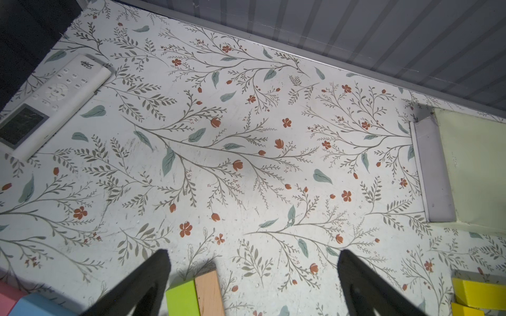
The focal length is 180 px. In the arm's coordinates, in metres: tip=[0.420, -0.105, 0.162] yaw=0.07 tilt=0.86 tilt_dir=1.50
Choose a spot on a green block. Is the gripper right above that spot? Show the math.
Green block: at (181, 295)
Spot straight below the gripper: (234, 243)
Gap right in the picture ≈ -0.056 m
Gap up in the picture ≈ -0.047 m
Picture right, in the arm's axes = (cos(yaw), sin(yaw)) = (cos(0.07), sin(0.07)) = (0.998, 0.070)
Picture up, in the arm's axes = (-sin(yaw), cos(yaw)) = (-0.070, 0.998)
Move = gap right × picture right + gap up × picture up = -0.056 × (0.998, 0.070) + (-0.047) × (-0.070, 0.998) = (-0.053, -0.051) m
New position = tip + move = (0.420, -0.105) + (-0.053, -0.051) = (0.367, -0.156) m
Distance to move = √((-0.053)² + (-0.051)²) = 0.074 m
Lined up (within 0.02 m)? 0.074 ≥ 0.02, so no
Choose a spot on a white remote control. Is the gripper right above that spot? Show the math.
White remote control: at (55, 94)
Spot straight below the gripper: (234, 243)
Gap right in the picture ≈ -0.251 m
Gap up in the picture ≈ 0.176 m
Picture right, in the arm's axes = (cos(yaw), sin(yaw)) = (cos(0.07), sin(0.07)) = (0.998, 0.070)
Picture up, in the arm's axes = (-sin(yaw), cos(yaw)) = (-0.070, 0.998)
Move = gap right × picture right + gap up × picture up = -0.251 × (0.998, 0.070) + 0.176 × (-0.070, 0.998) = (-0.263, 0.158) m
New position = tip + move = (0.420, -0.105) + (-0.263, 0.158) = (0.157, 0.053) m
Distance to move = √((-0.263)² + 0.158²) = 0.307 m
Lined up (within 0.02 m)? 0.307 ≥ 0.02, so no
